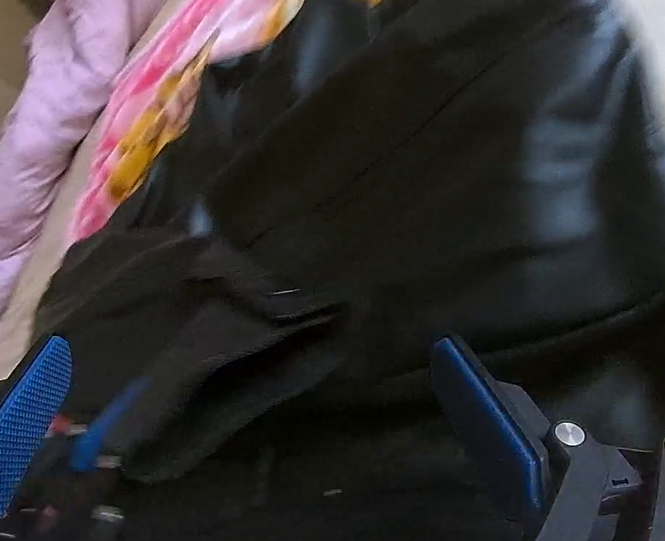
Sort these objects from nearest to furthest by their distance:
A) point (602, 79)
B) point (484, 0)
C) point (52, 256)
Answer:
point (602, 79) → point (484, 0) → point (52, 256)

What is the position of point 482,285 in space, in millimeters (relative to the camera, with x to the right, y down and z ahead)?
(52, 6, 148)

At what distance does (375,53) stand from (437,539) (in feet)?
0.695

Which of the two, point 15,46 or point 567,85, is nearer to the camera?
point 567,85

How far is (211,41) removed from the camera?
0.446m

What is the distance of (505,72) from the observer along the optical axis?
0.156 m

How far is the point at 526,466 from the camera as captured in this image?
71 mm

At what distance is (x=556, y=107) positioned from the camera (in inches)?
5.62

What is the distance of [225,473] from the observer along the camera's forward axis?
0.696 feet

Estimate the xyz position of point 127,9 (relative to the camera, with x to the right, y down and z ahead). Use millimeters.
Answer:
(-394, -517, 710)

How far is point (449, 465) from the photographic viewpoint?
0.499 ft

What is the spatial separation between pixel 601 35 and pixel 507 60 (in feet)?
0.141

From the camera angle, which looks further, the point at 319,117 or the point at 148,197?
the point at 148,197

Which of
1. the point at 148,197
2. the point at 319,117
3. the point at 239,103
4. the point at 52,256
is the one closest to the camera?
the point at 319,117

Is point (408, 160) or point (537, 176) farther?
point (408, 160)

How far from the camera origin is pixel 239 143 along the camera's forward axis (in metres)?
0.291

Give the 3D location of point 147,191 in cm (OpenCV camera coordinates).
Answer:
(-16.1, -6.8, 36.3)

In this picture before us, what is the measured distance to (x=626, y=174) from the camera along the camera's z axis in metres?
0.126

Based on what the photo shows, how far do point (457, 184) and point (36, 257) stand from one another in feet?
2.836

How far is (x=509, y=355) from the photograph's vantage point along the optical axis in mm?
134

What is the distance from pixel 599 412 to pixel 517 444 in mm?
75

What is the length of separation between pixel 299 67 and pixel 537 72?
160 millimetres

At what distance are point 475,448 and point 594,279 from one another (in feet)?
0.233
